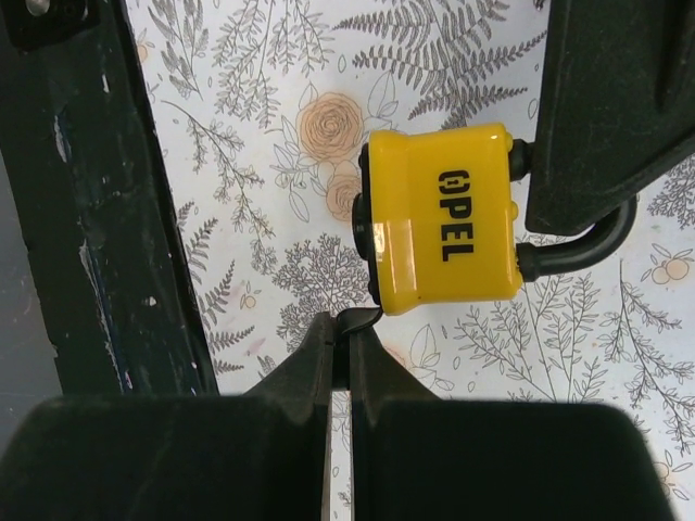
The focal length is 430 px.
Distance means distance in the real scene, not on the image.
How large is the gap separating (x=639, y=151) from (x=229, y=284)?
230 mm

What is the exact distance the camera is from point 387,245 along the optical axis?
4.20 inches

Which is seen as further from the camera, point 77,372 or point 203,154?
point 77,372

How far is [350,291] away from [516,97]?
0.449 ft

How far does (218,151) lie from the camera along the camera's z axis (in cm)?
26.4

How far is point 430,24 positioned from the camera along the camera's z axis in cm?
22.5

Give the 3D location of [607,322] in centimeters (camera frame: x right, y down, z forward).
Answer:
(13.3, 3.0, 21.7)

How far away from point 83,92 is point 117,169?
0.193 feet

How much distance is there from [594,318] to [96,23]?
35.3cm

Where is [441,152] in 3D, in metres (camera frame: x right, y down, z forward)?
(0.023, -0.027, 0.103)

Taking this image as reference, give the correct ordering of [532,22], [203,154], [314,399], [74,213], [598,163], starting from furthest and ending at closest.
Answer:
[74,213] > [203,154] > [532,22] > [598,163] > [314,399]

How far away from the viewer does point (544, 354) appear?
227mm

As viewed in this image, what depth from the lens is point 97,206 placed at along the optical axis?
0.292m

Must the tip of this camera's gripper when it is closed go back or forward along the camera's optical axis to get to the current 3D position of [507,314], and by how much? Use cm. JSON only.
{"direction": "forward", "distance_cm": 8.0}

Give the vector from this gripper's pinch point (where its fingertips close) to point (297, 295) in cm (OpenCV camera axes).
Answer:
(-3.0, -0.1, 11.1)

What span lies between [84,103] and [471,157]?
0.293m

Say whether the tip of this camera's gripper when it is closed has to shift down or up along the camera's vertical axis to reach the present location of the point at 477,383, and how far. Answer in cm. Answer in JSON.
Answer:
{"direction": "down", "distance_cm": 4.7}

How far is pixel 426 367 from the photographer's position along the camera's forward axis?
24.4cm

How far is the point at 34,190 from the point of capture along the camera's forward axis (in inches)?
11.97

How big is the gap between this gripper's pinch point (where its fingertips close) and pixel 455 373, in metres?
0.118

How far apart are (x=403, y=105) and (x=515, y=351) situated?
0.147 m

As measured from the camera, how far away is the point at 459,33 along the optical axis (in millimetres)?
222

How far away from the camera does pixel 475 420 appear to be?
3.3cm

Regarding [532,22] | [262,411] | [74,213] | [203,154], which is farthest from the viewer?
[74,213]

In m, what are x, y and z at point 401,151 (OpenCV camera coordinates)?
(0.013, -0.028, 0.105)

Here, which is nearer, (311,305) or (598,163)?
(598,163)

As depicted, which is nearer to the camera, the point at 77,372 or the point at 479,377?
the point at 479,377
